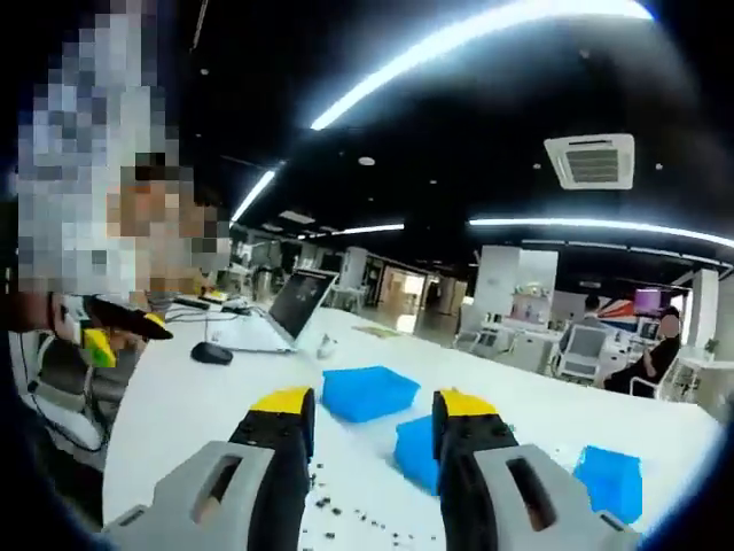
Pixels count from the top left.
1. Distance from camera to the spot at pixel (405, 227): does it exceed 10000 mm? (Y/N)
N.
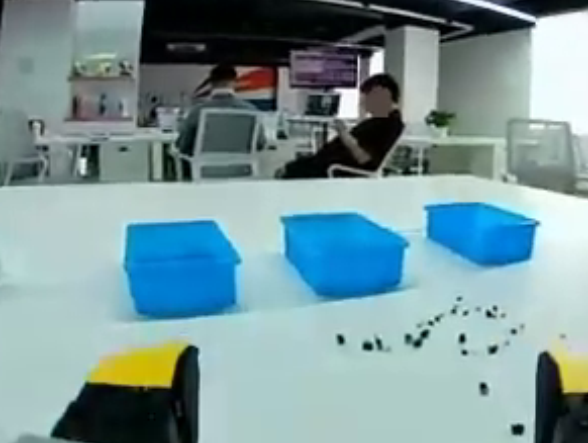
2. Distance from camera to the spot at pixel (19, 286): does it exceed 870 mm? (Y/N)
N.
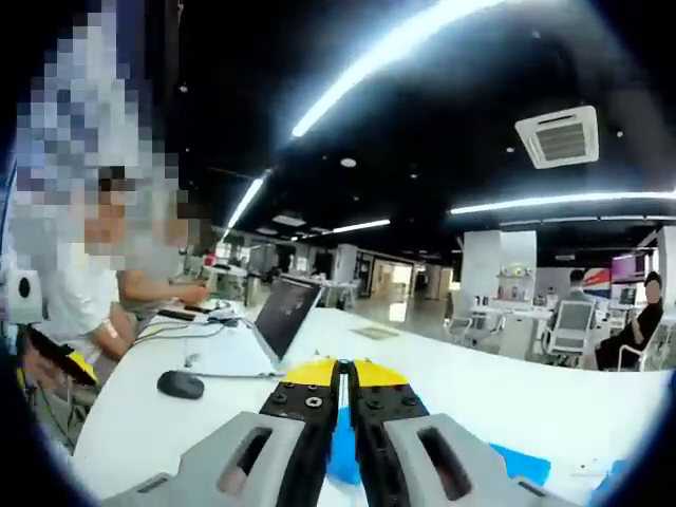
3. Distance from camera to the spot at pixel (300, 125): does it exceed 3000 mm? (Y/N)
N.
